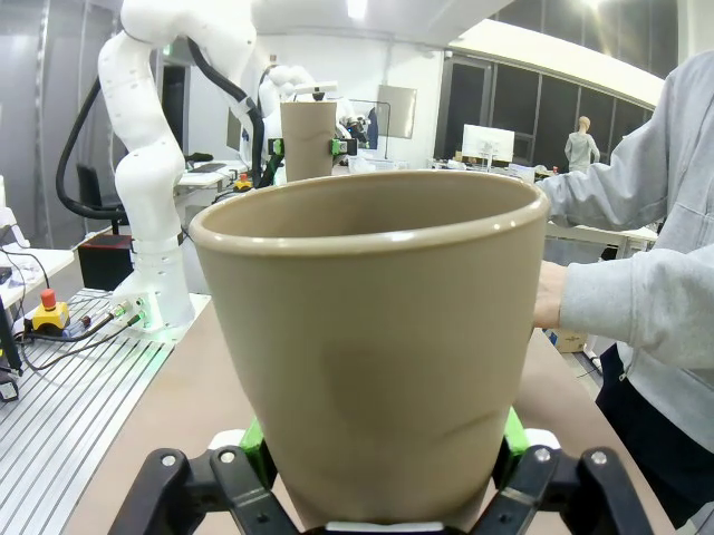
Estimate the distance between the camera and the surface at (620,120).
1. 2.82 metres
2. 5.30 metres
2
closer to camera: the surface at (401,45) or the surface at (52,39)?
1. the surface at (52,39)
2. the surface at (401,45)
1
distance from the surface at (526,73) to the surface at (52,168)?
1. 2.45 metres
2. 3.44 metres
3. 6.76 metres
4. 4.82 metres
3
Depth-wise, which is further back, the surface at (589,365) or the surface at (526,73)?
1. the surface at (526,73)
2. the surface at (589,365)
1
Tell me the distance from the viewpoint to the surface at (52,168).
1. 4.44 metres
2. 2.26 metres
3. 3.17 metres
3
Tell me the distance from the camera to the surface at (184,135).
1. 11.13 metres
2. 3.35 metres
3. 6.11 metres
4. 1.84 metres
3
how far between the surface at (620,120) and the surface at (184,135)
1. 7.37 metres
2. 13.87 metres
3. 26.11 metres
1
